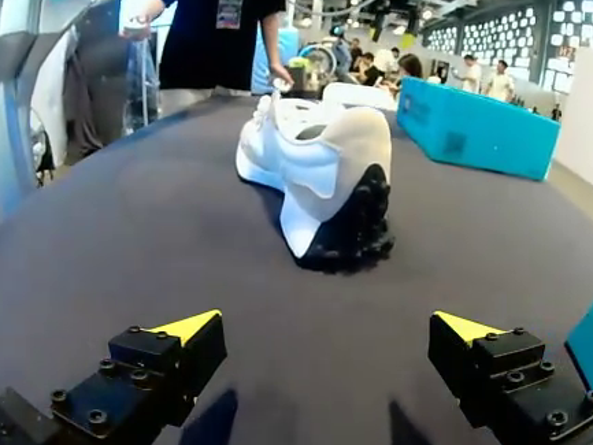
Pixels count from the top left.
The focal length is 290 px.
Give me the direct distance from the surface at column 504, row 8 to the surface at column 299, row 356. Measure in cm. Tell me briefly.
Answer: Roughly 760.0 cm.
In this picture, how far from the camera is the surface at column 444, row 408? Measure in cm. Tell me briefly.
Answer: 12.3 cm from the camera.
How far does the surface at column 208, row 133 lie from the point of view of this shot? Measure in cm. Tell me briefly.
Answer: The camera is 55.0 cm from the surface at column 208, row 133.
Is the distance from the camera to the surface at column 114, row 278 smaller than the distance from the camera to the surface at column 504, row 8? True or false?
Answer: true
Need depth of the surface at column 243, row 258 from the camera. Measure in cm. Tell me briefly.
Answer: Around 23.5 cm.
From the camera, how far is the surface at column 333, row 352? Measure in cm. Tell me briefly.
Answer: Its depth is about 16.2 cm.
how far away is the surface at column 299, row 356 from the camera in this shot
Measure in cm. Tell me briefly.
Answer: I'd say 15.9 cm.
